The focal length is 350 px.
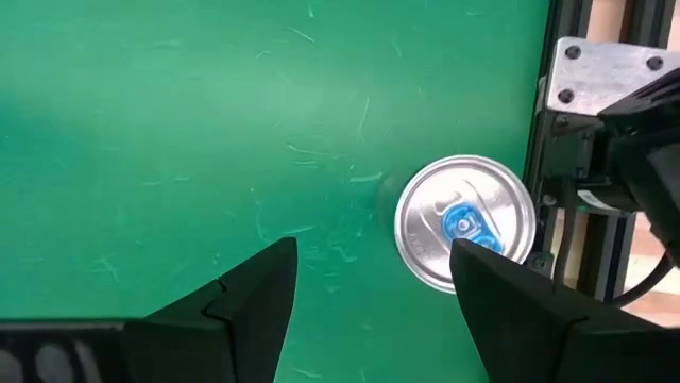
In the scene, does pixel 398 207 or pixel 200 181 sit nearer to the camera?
pixel 398 207

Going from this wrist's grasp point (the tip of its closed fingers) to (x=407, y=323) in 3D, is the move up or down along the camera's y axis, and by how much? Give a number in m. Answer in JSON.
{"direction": "down", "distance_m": 0.081}

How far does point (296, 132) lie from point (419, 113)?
3.77 inches

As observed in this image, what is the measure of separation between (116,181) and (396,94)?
9.25 inches

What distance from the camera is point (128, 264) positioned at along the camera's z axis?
276mm

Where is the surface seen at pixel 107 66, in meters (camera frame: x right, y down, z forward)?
(-0.191, -0.104, 0.275)

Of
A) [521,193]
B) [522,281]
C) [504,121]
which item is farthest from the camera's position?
[504,121]

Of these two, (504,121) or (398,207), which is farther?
(504,121)

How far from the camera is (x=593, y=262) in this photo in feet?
0.792

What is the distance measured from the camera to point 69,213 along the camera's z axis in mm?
278

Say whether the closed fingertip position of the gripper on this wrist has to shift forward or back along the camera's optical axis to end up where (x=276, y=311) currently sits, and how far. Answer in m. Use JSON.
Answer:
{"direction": "back", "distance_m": 0.021}

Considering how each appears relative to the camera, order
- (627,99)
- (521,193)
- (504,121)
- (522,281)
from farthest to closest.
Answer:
(504,121) > (627,99) > (521,193) > (522,281)

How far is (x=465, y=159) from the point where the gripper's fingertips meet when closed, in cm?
5.1

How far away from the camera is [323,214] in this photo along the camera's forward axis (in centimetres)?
26.9

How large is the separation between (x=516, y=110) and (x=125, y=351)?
11.19 inches

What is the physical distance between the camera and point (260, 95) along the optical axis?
271 millimetres

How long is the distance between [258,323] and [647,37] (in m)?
0.314

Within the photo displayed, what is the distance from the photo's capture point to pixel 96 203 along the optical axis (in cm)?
27.7

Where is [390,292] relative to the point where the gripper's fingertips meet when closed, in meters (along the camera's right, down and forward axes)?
(0.025, 0.056, 0.157)

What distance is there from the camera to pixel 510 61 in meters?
0.262

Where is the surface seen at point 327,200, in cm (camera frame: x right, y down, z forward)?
(-1.3, 0.4, 26.9)

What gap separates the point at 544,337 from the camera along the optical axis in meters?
0.066

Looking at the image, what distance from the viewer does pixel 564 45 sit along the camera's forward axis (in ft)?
0.747

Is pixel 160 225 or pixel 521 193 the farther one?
pixel 160 225

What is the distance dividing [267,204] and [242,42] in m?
0.130

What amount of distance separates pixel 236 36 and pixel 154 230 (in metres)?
0.168

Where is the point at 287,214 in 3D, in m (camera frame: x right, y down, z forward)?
(-0.045, 0.015, 0.270)
